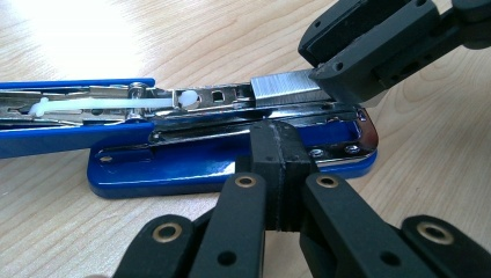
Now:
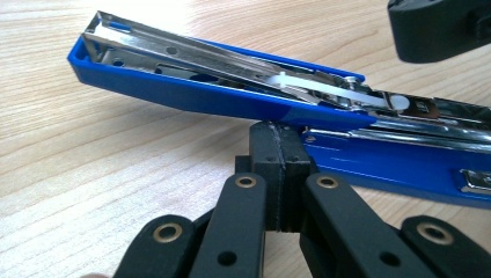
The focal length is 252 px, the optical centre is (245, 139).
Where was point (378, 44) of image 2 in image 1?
[235, 33]
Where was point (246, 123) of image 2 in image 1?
[64, 154]
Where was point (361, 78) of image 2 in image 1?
[148, 81]
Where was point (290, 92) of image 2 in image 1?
[50, 118]
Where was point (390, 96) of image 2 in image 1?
[181, 93]
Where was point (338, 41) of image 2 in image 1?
[189, 40]
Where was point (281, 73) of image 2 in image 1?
[42, 100]
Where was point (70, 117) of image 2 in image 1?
out of view
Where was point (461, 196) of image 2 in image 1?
hidden
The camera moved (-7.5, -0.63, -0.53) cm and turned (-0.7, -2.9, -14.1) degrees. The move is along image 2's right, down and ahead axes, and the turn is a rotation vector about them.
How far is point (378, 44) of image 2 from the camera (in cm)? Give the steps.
Match in image 1: (235, 33)
Lens distortion: small
With the camera's turn undone = (235, 33) rotated by (0.7, 2.9, 14.1) degrees = (274, 32)
Parallax in x = 274 - 378 = -104 px
Pixels from centre = 274 - 245 = 29 px
Depth = (focal length × move right - pixels from centre × move ahead) / parallax = (252 × (-7.5) - 29 × (-0.53)) / (-104) = (-1890 - (-15.37)) / (-104) = -1874.63 / (-104) = 18.0 cm
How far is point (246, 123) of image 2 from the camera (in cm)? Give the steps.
Match in image 1: (64, 154)
Lens distortion: small
With the camera's turn undone = (64, 154) rotated by (0.7, 2.9, 14.1) degrees = (85, 109)
Parallax in x = 85 - 246 = -161 px
Pixels from centre = 85 - 245 = -160 px
Depth = (focal length × move right - pixels from centre × move ahead) / parallax = (252 × (-7.5) - (-160) × (-0.53)) / (-161) = (-1890 - 84.8) / (-161) = -1974.8 / (-161) = 12.3 cm
